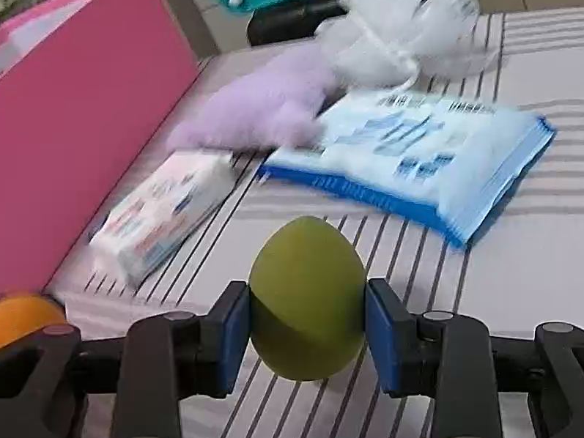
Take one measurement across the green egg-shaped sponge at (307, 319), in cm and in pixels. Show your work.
Physical size ≈ 4.5 cm
Endpoints: (307, 217), (307, 380)
Size in the image = 380 − 217 = 163 px
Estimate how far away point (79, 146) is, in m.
0.332
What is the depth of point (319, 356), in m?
0.139
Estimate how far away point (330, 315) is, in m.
0.137
